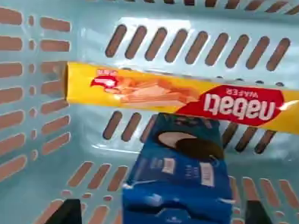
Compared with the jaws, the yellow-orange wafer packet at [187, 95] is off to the right.
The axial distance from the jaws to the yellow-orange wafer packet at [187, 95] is 7.5 cm.
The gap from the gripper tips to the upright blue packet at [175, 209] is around 0.8 cm.
